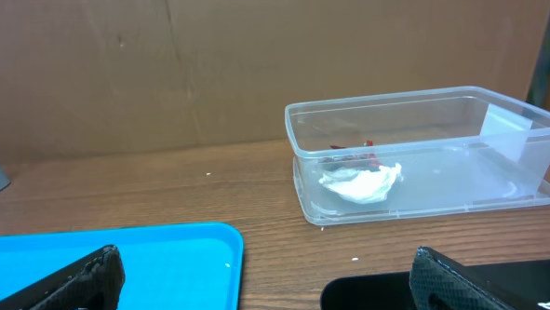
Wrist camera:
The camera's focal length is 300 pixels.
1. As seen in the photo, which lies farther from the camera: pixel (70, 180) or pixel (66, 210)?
Pixel (70, 180).
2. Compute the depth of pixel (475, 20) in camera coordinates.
Approx. 534 millimetres.
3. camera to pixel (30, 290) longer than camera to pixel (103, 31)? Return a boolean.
False
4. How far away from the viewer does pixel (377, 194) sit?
Approx. 370 millimetres.
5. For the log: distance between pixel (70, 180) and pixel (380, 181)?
Approx. 558 millimetres.
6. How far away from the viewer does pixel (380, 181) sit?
Approx. 361 millimetres.
